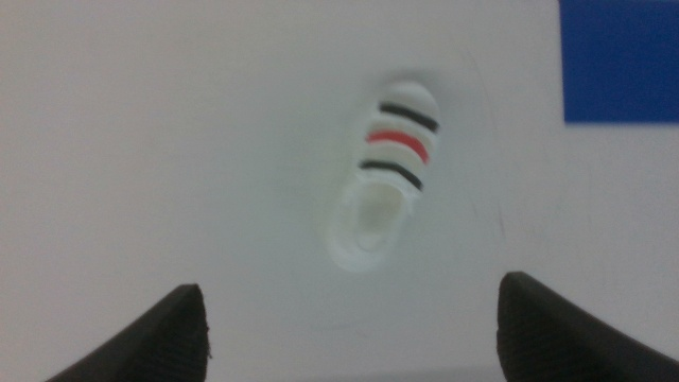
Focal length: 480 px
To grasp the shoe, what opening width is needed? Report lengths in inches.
1.9 inches.
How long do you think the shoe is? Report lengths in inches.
5.3 inches.
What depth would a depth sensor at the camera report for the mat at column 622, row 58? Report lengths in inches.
13.4 inches.
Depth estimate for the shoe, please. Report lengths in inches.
12.1 inches.
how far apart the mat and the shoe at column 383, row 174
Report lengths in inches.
7.6 inches.
